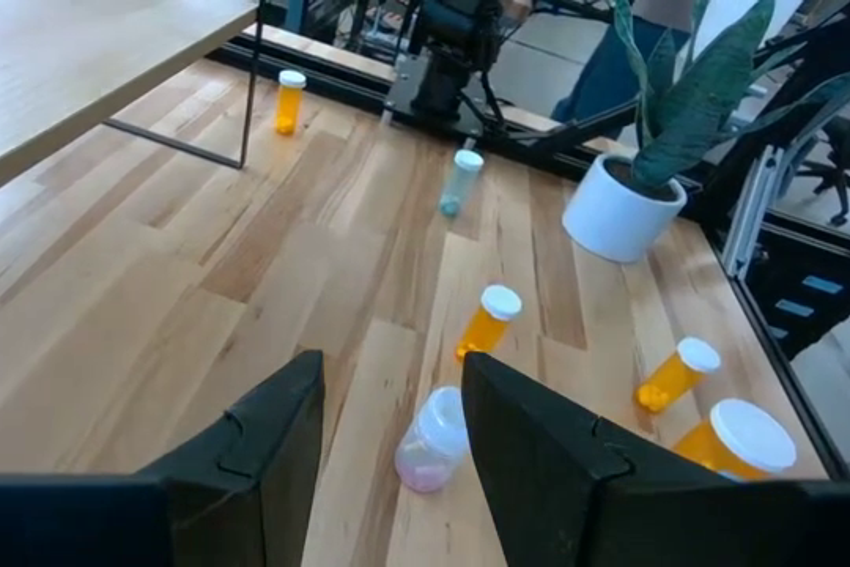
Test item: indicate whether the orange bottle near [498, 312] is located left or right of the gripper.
right

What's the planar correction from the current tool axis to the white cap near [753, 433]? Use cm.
right: 22.2, then down: 12.6

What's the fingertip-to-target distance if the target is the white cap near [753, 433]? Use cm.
29.8

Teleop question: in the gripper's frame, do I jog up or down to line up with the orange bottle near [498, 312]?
down

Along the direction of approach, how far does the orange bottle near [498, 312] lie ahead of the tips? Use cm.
21.2

